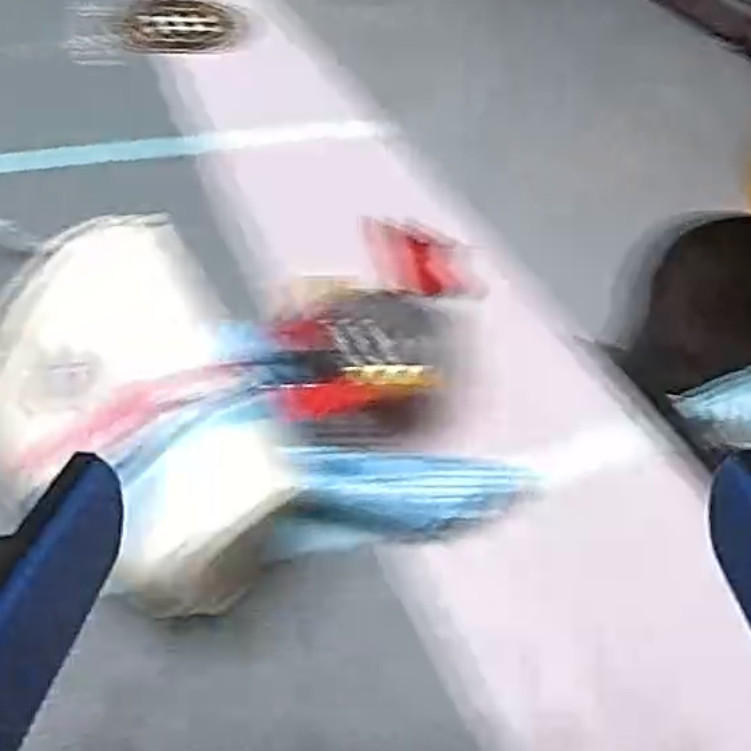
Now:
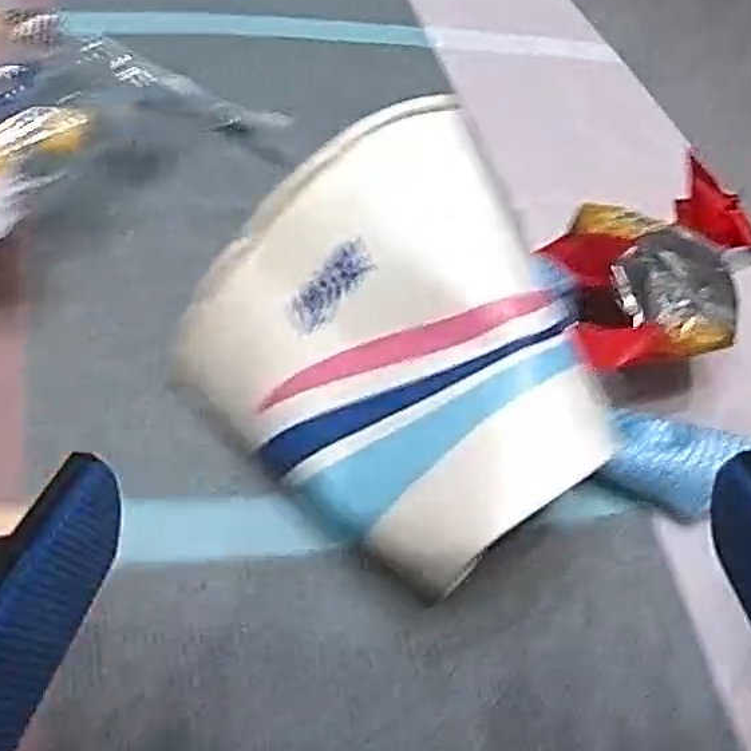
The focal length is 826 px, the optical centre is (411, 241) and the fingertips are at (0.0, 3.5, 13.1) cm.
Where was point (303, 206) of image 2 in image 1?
[27, 321]
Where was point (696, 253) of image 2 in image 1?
[396, 306]
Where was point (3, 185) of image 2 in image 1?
out of view
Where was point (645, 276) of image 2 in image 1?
[345, 333]
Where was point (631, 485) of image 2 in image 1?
[362, 515]
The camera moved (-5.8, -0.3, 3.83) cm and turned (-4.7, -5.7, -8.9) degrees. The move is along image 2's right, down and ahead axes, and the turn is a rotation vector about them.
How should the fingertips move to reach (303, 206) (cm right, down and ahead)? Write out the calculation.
In image 1: (27, 321)
Lens distortion: too large to triangulate
Estimated depth ≈ 17.0 cm
Right of the camera = (x − centre x) × depth ÷ focal length = (303 − 411) × 17.0 ÷ 826 = -2.2 cm
Down from the camera = (y − centre y) × depth ÷ focal length = (206 − 241) × 17.0 ÷ 826 = -0.7 cm
Offset = (right, down, depth) − fingertips = (-2.2, -0.7, 17.0) − (0.0, 3.5, 13.1) = (-2.2, -4.2, 3.9) cm
Would the fingertips close on that exact spot? no
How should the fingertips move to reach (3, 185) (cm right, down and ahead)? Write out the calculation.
In image 1: out of view, so can't triangulate
Estimated depth ≈ 18.5 cm
Right of the camera ≈ -10.0 cm
Down from the camera ≈ -1.4 cm
Offset = (right, down, depth) − fingertips = (-10.0, -1.4, 18.5) − (0.0, 3.5, 13.1) = (-10.0, -4.9, 5.4) cm
Would the fingertips close on that exact spot? no
